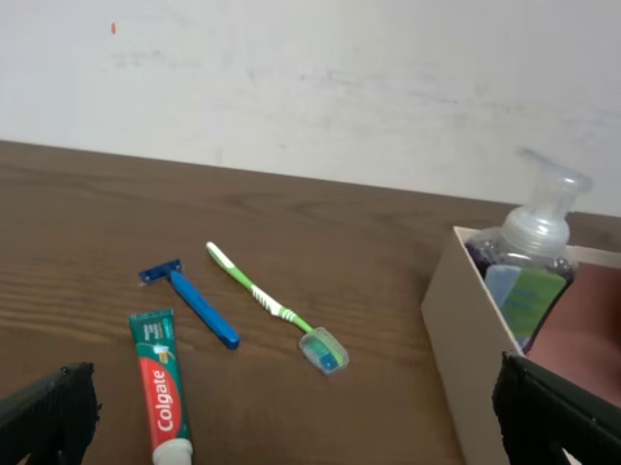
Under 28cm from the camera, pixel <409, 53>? Nope
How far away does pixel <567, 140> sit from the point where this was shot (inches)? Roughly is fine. Around 25in
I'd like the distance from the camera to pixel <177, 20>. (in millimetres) Around 509mm
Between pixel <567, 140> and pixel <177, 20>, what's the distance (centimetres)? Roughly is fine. Around 56cm
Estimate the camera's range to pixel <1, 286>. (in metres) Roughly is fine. Around 0.33m
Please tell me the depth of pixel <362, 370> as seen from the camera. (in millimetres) Around 327mm
